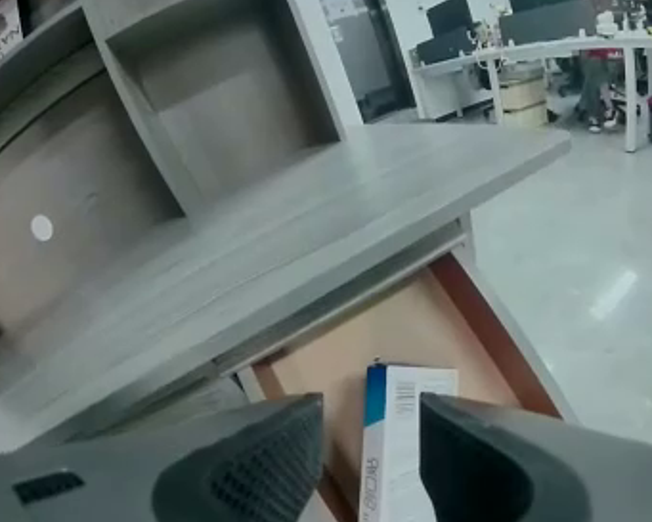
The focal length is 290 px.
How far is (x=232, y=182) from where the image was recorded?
0.518 meters

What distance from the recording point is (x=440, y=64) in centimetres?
242.8

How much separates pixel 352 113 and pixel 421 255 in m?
0.455

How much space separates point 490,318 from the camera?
198mm

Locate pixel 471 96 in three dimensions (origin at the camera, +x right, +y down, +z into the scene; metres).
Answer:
(1.845, -2.175, 3.157)

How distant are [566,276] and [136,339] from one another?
1220 millimetres

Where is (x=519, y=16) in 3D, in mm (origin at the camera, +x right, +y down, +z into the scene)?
(1338, -1808, 1419)

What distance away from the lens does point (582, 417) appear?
0.523 meters

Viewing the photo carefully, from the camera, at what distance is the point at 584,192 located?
1134 millimetres

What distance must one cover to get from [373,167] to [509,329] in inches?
6.87

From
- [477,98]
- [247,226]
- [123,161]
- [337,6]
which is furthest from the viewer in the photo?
[477,98]

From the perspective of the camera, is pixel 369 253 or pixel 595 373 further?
pixel 595 373

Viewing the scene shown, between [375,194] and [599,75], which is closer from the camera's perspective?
[375,194]

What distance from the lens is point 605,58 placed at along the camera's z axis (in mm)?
1261

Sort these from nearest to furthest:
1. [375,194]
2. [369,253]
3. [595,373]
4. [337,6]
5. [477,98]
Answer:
[369,253]
[375,194]
[595,373]
[337,6]
[477,98]

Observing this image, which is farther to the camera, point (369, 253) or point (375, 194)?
point (375, 194)

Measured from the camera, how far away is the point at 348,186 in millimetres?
225

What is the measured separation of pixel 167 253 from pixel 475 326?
1.012ft

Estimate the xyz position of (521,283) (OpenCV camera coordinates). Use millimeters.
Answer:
(731, 90, 936)

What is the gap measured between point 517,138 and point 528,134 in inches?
0.46

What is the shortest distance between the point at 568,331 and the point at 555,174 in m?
1.172

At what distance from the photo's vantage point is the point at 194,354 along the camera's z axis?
13.1 cm

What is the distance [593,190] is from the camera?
111.1cm
